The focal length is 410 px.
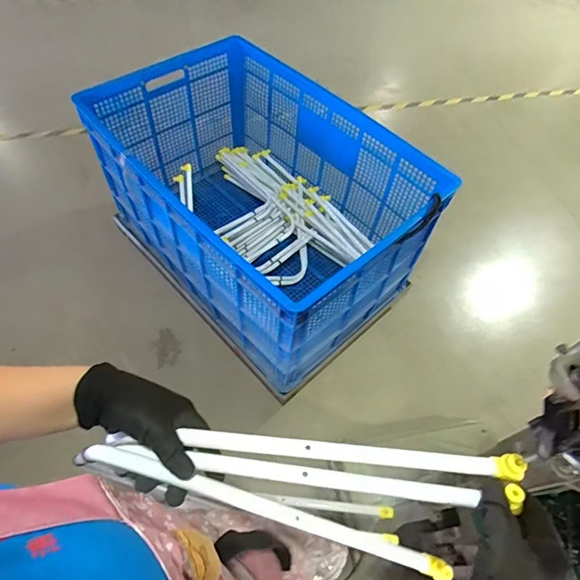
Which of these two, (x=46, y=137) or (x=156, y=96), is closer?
(x=156, y=96)

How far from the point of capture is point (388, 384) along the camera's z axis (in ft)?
4.912

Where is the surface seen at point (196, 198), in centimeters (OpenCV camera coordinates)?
(-42.0, -41.3, 186.0)

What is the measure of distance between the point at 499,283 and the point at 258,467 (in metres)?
1.771

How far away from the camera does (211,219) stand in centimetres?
181.3

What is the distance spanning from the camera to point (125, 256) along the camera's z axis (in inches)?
71.79

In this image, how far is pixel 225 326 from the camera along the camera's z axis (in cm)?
151.6

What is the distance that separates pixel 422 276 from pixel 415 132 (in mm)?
1086

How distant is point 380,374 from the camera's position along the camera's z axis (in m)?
1.523

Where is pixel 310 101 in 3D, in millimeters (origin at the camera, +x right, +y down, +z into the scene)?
(75, -688, 1516)

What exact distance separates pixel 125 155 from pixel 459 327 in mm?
1410

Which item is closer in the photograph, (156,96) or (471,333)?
(156,96)

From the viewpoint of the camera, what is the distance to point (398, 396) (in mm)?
1462

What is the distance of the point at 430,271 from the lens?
2.007m

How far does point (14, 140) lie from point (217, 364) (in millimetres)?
1665

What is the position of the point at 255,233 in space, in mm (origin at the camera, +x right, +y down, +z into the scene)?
(-135, -224, 1632)

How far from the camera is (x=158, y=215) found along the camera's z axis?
1303 mm

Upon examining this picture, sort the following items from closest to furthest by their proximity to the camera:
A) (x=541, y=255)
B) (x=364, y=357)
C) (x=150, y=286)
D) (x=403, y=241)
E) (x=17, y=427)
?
(x=17, y=427)
(x=403, y=241)
(x=364, y=357)
(x=150, y=286)
(x=541, y=255)

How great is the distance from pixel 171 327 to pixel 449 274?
1290mm

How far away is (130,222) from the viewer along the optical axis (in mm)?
1689

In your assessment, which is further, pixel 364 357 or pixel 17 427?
pixel 364 357

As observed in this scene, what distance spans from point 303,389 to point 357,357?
247mm

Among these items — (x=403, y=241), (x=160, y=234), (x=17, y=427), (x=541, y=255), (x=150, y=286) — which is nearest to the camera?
(x=17, y=427)
